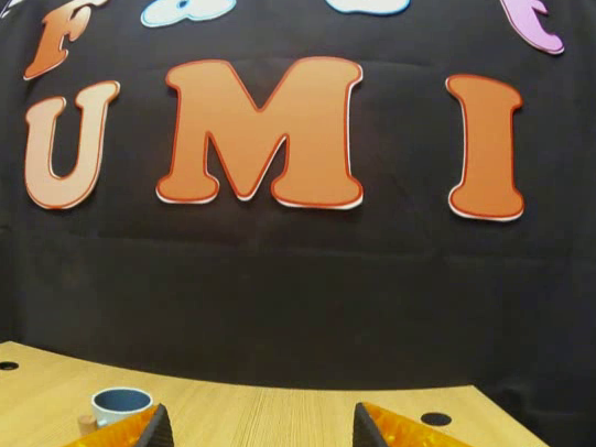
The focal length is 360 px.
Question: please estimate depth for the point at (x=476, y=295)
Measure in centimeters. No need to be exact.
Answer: 55cm

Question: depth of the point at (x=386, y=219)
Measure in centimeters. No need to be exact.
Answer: 56cm

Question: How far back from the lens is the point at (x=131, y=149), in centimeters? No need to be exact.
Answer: 60cm

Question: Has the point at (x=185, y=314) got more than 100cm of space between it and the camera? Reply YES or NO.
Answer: NO

